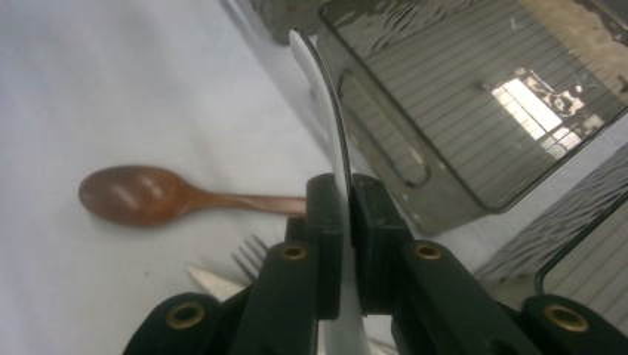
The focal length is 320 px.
(1) Which object lies further away from the lens, the surface at (289,25) or the surface at (104,298)?
Solution: the surface at (289,25)
(2) depth check: the surface at (18,224) beyond the surface at (563,191)? Reply YES or NO.
Solution: NO
(3) How far is the surface at (551,278) away from the surface at (289,25)?
Solution: 268 millimeters
